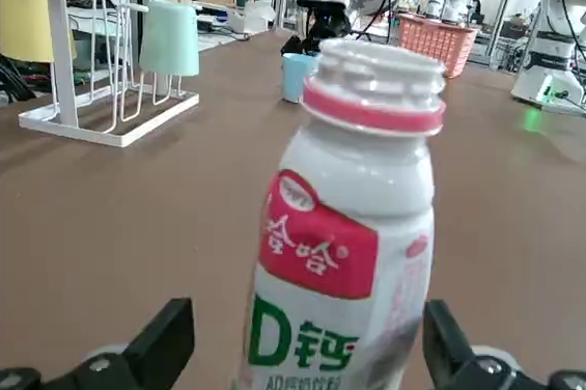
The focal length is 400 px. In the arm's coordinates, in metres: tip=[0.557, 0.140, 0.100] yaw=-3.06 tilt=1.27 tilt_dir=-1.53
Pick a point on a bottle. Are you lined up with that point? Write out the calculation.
Bottle: at (343, 265)
Going straight down, the gripper lands at: (311, 305)
Error right in the picture ≈ 0.005 m
Error up in the picture ≈ -0.033 m (as if seen from straight overhead; perspective puts the point's pixel above the landing spot)
Picture right, in the arm's axes = (cos(yaw), sin(yaw)) = (cos(-3.06), sin(-3.06)) = (-0.997, -0.082)
Picture up, in the arm's axes = (-sin(yaw), cos(yaw)) = (0.082, -0.997)
Move = error right · picture right + error up · picture up = 0.005 · (-0.997, -0.082) + (-0.033) · (0.082, -0.997) = (-0.008, 0.032) m
Goal = tip + move = (0.557, 0.140) + (-0.008, 0.032) = (0.549, 0.172) m
Distance to move = √((-0.008)² + 0.032²) = 0.033 m
Lined up (within 0.02 m)? 0.033 ≥ 0.02, so no
